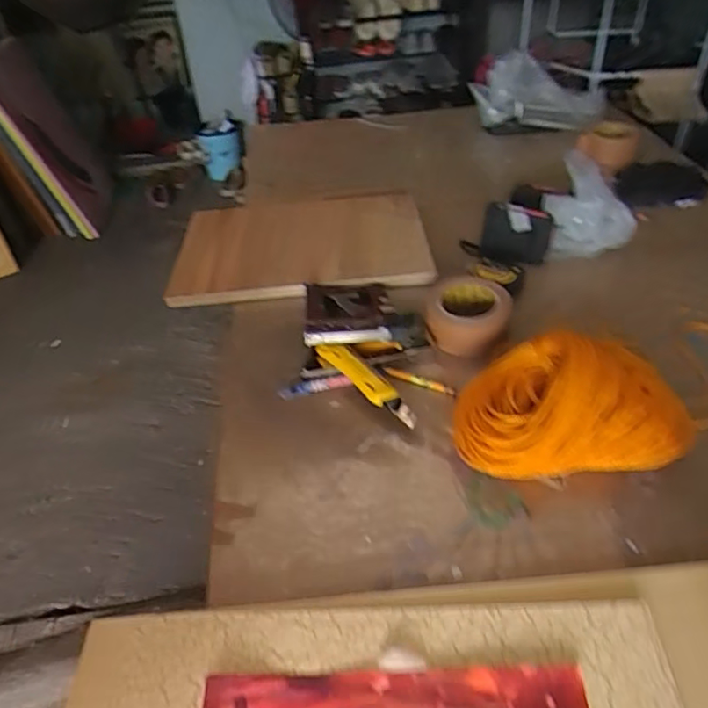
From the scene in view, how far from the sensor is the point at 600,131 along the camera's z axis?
120.3 centimetres

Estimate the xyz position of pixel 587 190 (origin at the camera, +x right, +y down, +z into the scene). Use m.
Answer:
(0.355, -0.250, 0.881)

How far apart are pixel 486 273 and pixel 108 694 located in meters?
0.648

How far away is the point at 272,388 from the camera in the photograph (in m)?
0.729

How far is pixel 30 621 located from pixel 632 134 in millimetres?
1637

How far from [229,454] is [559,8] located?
2.579 m

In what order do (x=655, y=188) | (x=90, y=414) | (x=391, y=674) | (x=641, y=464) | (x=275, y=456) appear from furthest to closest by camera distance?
(x=90, y=414), (x=655, y=188), (x=275, y=456), (x=641, y=464), (x=391, y=674)

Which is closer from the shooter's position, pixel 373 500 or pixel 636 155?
pixel 373 500

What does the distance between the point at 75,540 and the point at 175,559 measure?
27.1cm

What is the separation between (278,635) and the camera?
48.4 centimetres

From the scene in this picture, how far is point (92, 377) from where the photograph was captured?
6.259 ft

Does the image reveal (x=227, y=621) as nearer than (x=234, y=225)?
Yes

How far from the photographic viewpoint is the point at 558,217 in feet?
2.973

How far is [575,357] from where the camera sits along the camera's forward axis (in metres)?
0.610

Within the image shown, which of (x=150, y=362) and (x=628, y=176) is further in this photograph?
(x=150, y=362)

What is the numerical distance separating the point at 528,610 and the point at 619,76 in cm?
228.9

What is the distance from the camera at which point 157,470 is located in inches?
63.23

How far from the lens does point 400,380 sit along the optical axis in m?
0.720

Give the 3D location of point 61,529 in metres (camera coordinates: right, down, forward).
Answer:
(-0.752, 0.450, 1.485)

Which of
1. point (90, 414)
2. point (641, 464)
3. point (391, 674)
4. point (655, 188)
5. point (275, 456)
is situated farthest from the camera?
point (90, 414)

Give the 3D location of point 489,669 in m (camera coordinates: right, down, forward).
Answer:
(0.106, 0.247, 0.452)

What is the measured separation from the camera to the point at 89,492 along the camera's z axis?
5.126ft

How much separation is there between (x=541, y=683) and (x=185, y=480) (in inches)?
50.61
